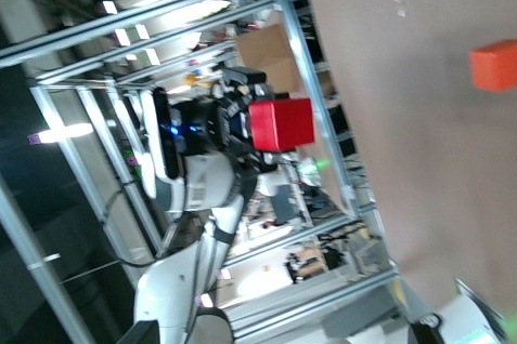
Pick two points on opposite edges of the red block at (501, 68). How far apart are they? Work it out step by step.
True size ≈ 5.8 cm
Endpoints: (498, 43), (504, 90)
Apparent size = sqrt((504 - 498)^2 + (90 - 43)^2) = 47 px
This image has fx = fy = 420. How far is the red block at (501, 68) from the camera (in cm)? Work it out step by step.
Depth = focal length * true size / apparent size = 420 * 5.8 / 47 = 51.8 cm
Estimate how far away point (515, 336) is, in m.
0.823
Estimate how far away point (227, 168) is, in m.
0.526
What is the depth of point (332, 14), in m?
1.222
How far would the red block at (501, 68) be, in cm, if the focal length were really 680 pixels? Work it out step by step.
Depth = focal length * true size / apparent size = 680 * 5.8 / 47 = 83.9 cm
